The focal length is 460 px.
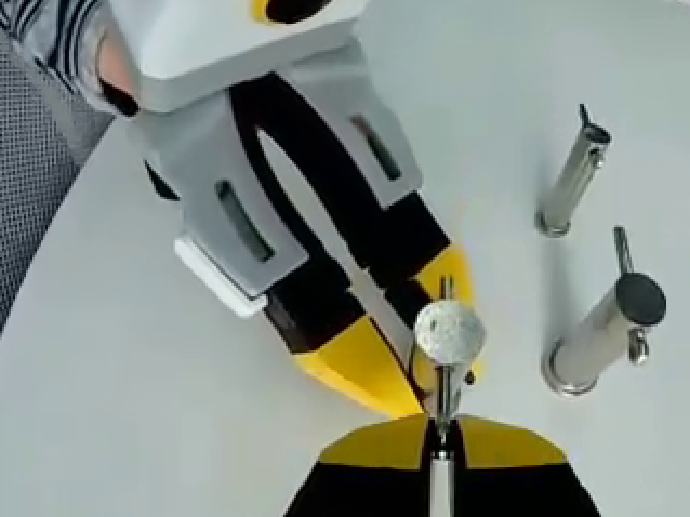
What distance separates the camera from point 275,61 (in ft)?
0.426

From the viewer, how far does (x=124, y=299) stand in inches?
7.99

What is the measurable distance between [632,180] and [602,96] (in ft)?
0.276

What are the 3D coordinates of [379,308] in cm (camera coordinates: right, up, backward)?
(1.5, -2.1, -19.6)

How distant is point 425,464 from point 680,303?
18.0cm

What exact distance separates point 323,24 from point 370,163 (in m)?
0.048

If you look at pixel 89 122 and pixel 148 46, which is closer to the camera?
pixel 148 46

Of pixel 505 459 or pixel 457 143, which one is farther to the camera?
pixel 457 143

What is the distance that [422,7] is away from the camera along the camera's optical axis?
0.341m

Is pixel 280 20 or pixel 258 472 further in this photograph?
pixel 258 472

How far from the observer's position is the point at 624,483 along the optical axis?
143 mm

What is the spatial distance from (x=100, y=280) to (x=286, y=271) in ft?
0.439

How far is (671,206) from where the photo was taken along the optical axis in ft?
0.712

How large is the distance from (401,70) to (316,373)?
8.98 inches

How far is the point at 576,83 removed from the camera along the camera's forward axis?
0.282 meters

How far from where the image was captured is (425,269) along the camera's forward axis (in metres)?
0.149

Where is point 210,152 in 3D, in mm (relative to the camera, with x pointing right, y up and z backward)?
(-40, 30, -127)

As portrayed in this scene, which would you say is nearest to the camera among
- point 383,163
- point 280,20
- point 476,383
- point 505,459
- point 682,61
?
point 505,459

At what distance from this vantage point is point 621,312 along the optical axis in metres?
0.118

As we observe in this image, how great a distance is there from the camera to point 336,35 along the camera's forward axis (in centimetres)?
13.7

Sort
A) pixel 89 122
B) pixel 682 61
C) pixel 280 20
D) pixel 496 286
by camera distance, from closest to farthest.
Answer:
pixel 280 20, pixel 496 286, pixel 89 122, pixel 682 61

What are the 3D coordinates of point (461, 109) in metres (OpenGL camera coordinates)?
(0.071, 0.092, -0.265)

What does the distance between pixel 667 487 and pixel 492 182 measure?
0.176 meters
